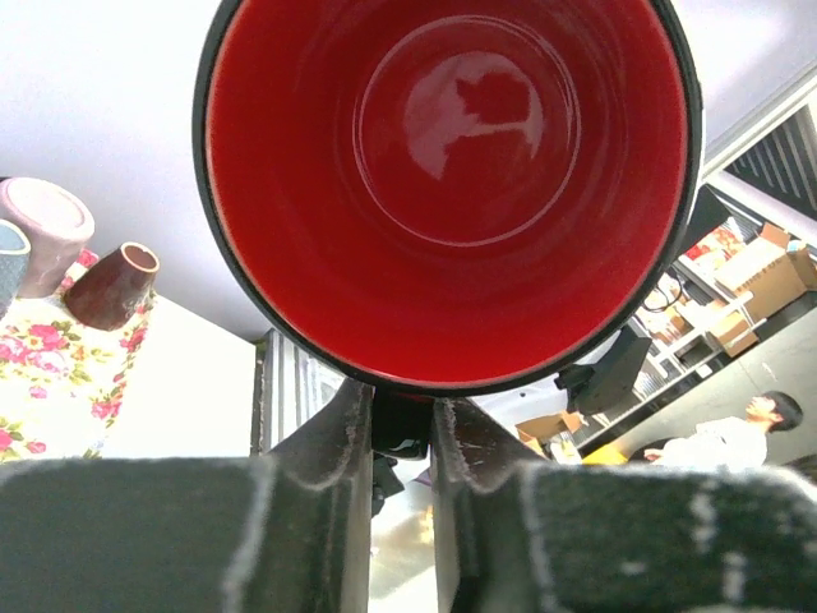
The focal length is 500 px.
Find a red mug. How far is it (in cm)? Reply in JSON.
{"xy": [447, 185], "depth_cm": 14.3}
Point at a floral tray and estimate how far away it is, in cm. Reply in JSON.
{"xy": [64, 369], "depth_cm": 47.2}
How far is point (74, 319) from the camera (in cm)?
51.8
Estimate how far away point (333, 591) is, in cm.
6.2
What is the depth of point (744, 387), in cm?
324.5
